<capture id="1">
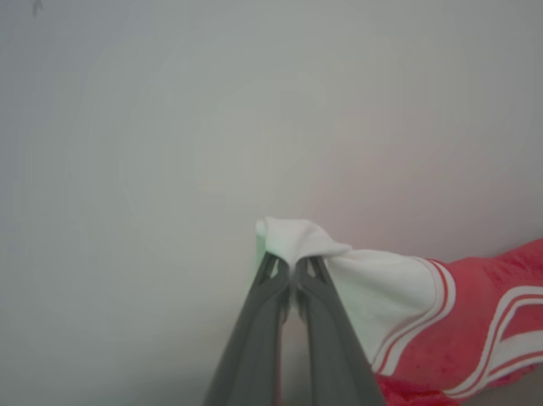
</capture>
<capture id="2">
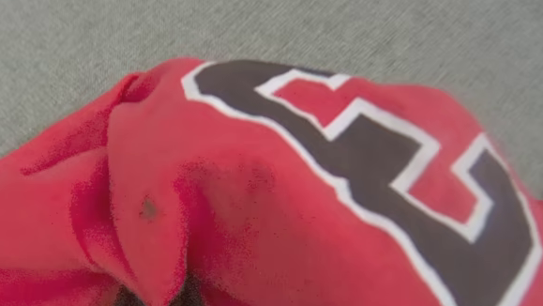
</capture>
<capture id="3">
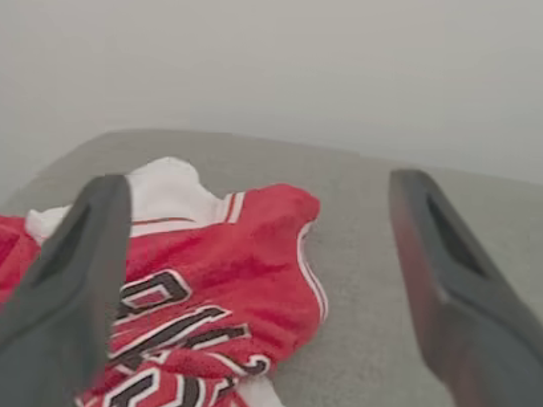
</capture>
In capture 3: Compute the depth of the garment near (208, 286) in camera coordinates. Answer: Roughly 313 mm from the viewpoint.
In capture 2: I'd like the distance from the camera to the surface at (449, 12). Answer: Somewhere near 248 mm.
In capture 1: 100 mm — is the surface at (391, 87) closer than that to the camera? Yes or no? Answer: No
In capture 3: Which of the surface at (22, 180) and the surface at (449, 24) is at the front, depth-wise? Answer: The surface at (449, 24), I think.
